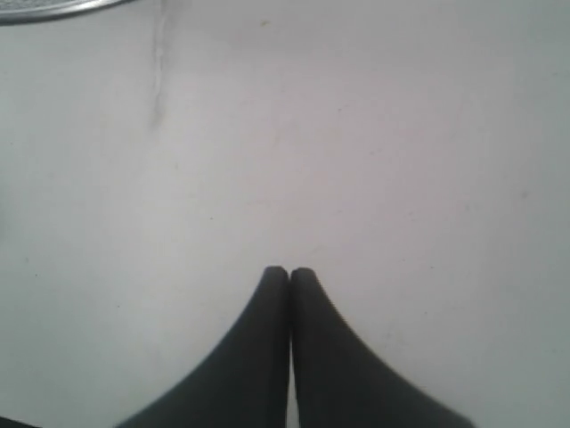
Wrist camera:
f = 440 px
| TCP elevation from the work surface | 12 cm |
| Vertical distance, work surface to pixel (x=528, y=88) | 0 cm |
